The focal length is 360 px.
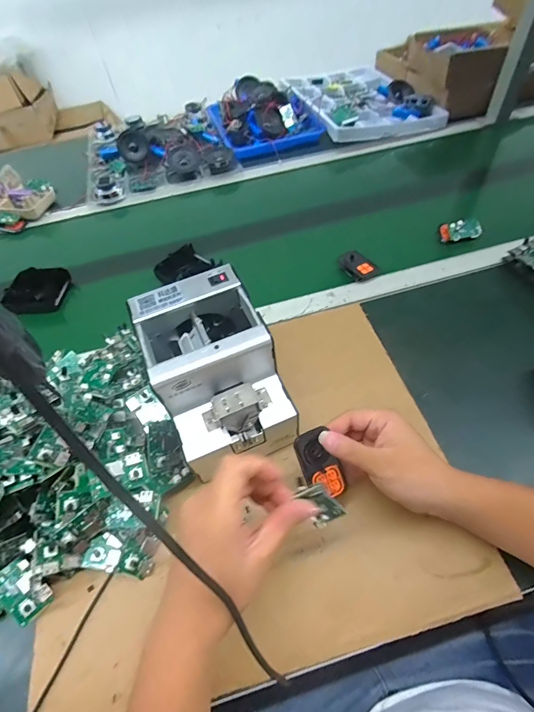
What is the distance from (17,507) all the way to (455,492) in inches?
17.39

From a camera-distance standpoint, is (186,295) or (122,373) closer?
(186,295)

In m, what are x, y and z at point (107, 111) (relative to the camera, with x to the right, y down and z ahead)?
(-0.850, -1.304, 1.929)

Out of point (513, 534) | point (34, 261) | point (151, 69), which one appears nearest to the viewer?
point (513, 534)

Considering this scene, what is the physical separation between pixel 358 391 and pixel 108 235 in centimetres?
74.2

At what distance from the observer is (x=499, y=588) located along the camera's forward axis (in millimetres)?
330

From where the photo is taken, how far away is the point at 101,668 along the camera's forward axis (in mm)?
325

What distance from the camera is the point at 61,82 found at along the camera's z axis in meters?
2.022

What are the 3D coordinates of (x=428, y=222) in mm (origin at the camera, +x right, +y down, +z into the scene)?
(287, -237, 636)

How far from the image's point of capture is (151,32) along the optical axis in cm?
192.8

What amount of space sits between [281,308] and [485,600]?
43.1 cm

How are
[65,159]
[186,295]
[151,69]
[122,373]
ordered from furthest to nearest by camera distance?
[151,69], [65,159], [122,373], [186,295]

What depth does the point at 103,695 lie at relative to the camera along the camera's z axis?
0.313 meters

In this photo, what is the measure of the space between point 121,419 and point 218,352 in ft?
0.523

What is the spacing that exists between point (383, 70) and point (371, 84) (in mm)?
65

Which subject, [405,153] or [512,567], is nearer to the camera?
[512,567]

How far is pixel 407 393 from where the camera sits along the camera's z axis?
0.450 metres

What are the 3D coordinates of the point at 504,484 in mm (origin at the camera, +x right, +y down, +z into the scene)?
(212, 114, 317)

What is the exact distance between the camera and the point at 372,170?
959 millimetres

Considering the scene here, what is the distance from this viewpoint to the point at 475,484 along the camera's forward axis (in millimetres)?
317

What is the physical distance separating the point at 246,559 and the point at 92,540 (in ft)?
0.702

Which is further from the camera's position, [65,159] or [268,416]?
[65,159]

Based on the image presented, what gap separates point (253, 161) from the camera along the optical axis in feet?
2.770
